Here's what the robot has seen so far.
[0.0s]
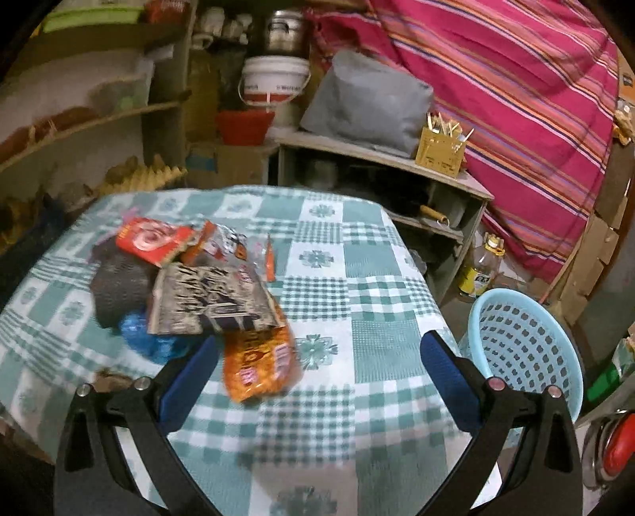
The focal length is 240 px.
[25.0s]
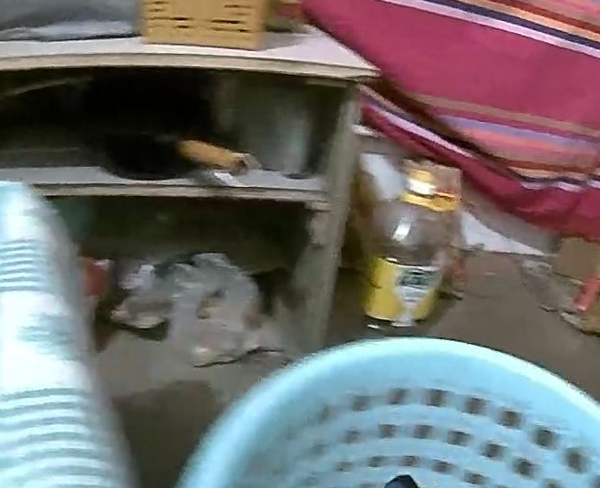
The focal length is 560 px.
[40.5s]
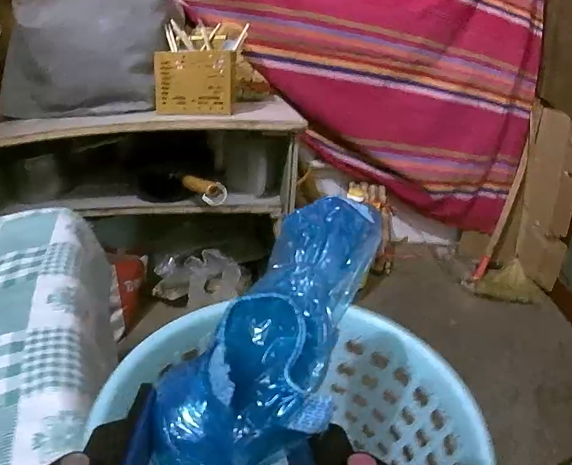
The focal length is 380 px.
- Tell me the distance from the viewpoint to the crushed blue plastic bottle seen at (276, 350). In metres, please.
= 0.090
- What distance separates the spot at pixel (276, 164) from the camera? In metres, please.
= 0.820
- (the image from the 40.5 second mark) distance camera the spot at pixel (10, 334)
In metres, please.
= 0.245
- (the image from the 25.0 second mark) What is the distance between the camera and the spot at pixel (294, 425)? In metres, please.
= 0.250
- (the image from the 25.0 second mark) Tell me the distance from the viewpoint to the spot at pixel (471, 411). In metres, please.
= 0.298
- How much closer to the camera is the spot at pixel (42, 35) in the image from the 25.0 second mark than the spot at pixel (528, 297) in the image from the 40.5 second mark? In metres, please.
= 0.578
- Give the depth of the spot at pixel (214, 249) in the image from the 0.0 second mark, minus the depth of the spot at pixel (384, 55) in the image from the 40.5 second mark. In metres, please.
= -0.744
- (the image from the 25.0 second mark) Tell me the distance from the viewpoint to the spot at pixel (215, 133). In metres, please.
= 0.904
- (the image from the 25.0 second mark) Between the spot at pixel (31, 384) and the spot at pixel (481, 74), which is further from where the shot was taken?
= spot at pixel (481, 74)
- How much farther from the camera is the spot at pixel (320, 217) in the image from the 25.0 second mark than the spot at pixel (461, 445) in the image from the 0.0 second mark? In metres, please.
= 0.684
